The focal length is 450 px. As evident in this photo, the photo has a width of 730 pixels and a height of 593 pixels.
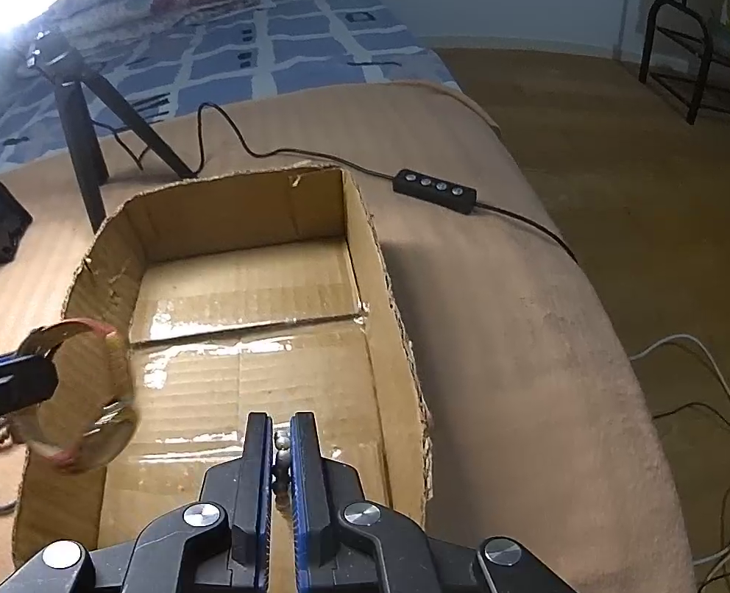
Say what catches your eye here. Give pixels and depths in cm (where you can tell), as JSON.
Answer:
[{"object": "cable controller", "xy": [433, 185]}, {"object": "box", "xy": [231, 203], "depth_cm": 29.7}]

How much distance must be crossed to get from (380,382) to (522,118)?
1.146 m

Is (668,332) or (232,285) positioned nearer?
(232,285)

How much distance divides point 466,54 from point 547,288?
147.9cm

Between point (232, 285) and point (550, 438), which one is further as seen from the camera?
point (232, 285)

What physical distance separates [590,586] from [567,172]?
3.246 feet

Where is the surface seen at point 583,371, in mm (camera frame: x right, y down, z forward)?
(139, 45, 260)

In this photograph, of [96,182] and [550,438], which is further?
[96,182]

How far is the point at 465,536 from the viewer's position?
198 mm

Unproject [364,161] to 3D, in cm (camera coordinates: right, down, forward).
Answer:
(0.2, -12.4, 40.7)

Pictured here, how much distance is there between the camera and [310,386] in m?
0.248

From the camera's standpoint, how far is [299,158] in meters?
0.414

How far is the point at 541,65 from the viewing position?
4.652 ft

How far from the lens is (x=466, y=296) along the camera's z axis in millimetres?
298

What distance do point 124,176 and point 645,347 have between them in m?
0.796

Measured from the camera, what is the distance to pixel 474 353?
0.882 feet

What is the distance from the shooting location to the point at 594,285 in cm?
75.3

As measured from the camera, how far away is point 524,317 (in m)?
0.287
